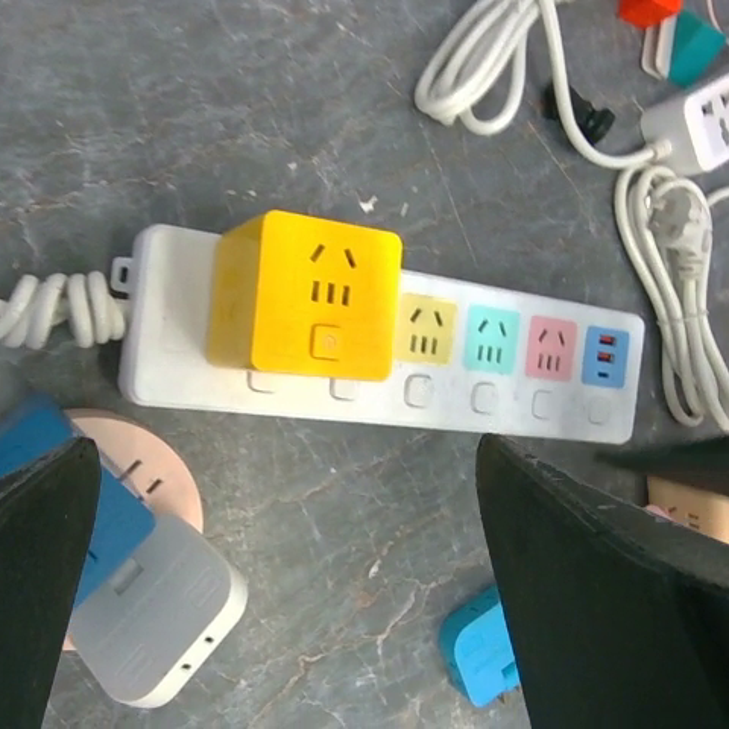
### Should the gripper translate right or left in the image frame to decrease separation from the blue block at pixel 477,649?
Right.

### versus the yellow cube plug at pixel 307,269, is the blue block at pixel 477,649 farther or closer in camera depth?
Farther.

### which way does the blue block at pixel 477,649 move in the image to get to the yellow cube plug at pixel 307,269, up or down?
Up.

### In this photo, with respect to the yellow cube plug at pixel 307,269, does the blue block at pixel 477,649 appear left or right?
Right.

